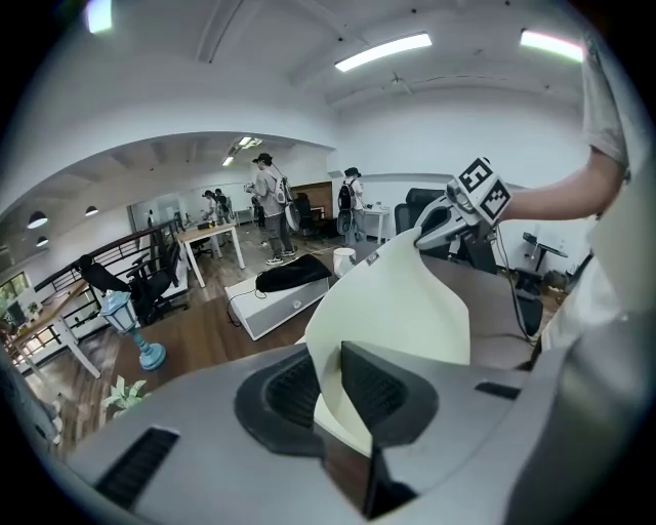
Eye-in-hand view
In the real scene, the point at column 315, row 266 and the point at column 395, row 139 are separated by 3.1 metres, point to point.
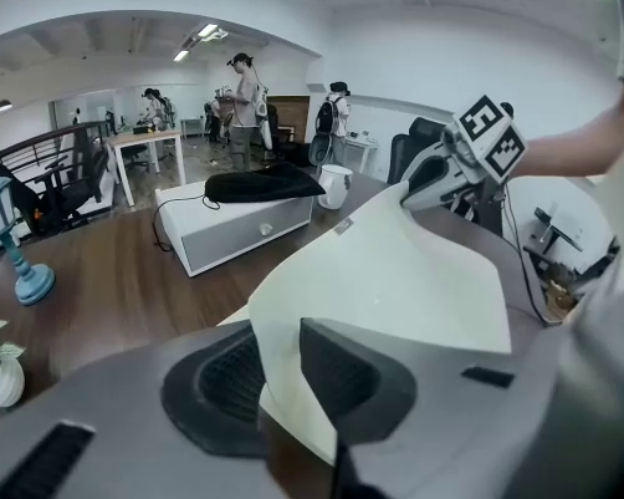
In the real scene, the point at column 143, row 298 and the point at column 152, row 163 are separated by 3.8 metres, point to point.
